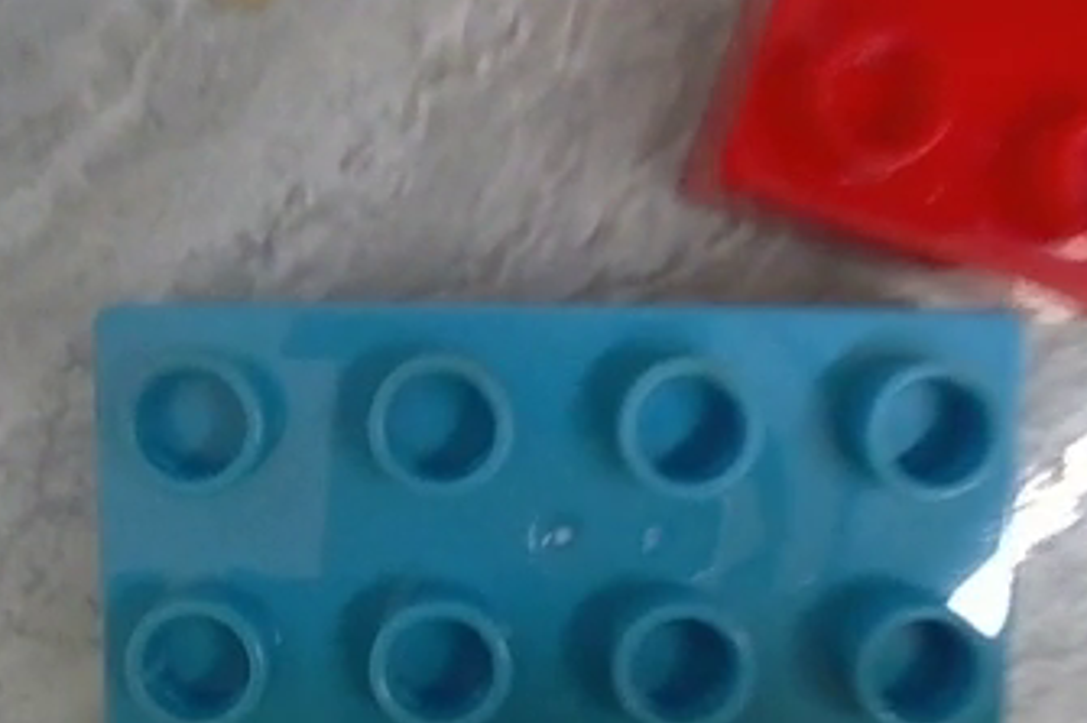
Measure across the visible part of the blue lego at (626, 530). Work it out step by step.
Actual span ≈ 6.2 cm
Edge pixels: (102, 530), (1001, 530)
Span in the image = 1001 - 102 = 899 px
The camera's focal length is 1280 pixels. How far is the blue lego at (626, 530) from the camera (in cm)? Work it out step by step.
Distance from the camera = focal length * actual span / span in the image = 1280 * 6.2 / 899 = 8.8 cm
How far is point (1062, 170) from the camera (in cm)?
8.4
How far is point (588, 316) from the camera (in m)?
0.086
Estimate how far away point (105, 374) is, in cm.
8.7
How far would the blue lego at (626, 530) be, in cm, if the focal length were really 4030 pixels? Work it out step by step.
Distance from the camera = focal length * actual span / span in the image = 4030 * 6.2 / 899 = 27.8 cm
